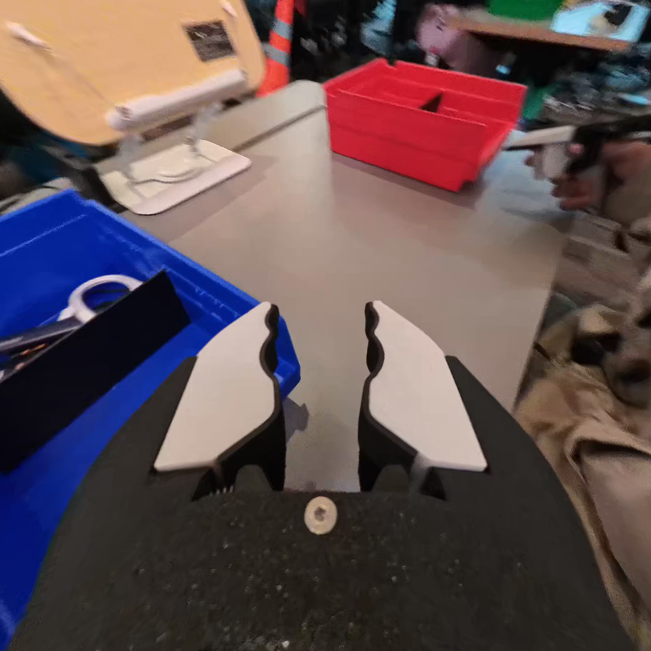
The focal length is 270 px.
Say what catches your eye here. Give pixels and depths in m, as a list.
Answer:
- red bin [405, 141]: 0.445 m
- blue bin [225, 303]: 0.221 m

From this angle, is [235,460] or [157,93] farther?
[157,93]

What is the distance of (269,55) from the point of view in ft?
5.580

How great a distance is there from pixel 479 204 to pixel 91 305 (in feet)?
1.845

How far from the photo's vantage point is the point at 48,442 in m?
0.232

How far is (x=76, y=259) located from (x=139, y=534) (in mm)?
367

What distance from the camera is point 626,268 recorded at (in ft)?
4.348

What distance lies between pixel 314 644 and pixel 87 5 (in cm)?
52.3

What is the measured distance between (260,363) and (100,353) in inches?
8.82

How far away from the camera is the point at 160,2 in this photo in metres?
0.334

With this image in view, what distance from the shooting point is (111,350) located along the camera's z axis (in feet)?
0.790

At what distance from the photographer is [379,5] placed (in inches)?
115.04

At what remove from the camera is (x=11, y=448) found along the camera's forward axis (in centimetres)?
21.2

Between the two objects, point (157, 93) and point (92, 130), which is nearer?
point (92, 130)

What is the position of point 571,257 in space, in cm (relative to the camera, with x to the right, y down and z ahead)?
(122.2, -33.8, 135.9)

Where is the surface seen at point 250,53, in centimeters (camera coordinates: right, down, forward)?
(-11.6, -42.0, 42.2)

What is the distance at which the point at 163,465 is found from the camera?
61mm

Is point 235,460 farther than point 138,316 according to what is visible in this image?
No
